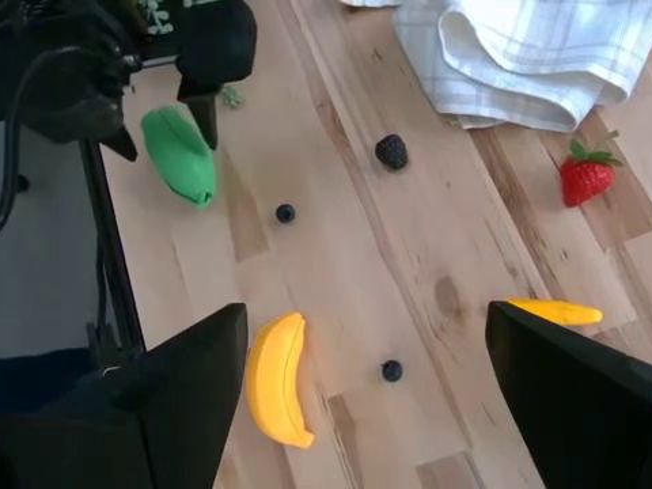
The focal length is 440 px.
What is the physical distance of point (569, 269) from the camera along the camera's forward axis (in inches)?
11.99

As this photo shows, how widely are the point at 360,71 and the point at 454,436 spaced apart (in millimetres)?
298

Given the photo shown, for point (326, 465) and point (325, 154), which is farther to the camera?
point (325, 154)

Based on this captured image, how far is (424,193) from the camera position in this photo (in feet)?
1.123

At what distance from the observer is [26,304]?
150.0 cm

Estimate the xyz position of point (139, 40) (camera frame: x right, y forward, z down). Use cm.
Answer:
(-11.9, 28.0, -13.1)

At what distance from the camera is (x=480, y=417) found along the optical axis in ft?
0.990

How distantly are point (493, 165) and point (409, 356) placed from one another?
157 millimetres

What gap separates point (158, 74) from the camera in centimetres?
43.5

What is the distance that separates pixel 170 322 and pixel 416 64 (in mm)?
295

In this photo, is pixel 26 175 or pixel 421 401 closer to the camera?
pixel 421 401

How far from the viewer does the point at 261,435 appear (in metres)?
0.339

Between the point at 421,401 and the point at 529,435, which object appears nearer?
the point at 529,435

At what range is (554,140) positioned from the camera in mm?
324

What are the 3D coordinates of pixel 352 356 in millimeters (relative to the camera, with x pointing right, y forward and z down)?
(20, 333, 85)

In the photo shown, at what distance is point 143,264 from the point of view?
0.397m

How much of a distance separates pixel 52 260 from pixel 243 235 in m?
1.423

